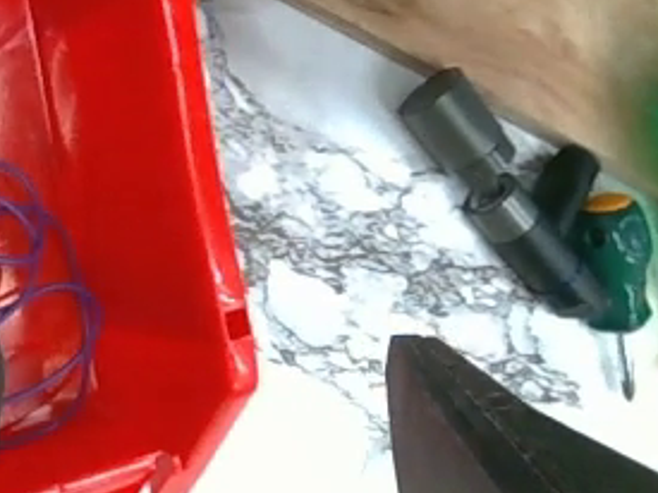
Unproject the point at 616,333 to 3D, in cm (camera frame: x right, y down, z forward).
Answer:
(13.4, 4.1, 45.4)

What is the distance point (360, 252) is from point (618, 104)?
158mm

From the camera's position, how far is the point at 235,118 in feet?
1.061

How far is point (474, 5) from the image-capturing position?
1.245 ft

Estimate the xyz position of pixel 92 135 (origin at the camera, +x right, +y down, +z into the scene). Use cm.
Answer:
(-6.8, -3.2, 26.3)

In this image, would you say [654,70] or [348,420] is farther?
[654,70]

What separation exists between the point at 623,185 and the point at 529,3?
108 mm

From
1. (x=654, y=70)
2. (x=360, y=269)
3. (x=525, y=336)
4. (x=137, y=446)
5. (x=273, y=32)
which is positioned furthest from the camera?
(x=654, y=70)

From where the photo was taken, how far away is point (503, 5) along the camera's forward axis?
1.278ft

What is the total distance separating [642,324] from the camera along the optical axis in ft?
1.392

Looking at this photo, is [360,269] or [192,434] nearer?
[192,434]

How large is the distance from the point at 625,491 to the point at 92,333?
21.9cm

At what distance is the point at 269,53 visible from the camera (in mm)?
333

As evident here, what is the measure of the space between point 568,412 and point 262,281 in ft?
0.583

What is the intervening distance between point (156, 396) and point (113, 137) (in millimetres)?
73

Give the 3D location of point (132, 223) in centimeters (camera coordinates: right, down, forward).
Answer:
(-5.4, -0.6, 25.3)

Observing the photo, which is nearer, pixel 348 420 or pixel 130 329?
pixel 130 329

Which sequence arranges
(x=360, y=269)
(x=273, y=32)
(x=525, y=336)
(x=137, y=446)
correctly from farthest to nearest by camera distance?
(x=525, y=336)
(x=360, y=269)
(x=273, y=32)
(x=137, y=446)

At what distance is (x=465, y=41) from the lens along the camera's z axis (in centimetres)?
37.6

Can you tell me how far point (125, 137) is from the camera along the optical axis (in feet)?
0.809

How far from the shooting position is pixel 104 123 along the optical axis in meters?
0.256

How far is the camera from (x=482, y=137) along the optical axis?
1.169 ft

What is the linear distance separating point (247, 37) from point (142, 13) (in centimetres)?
10.1
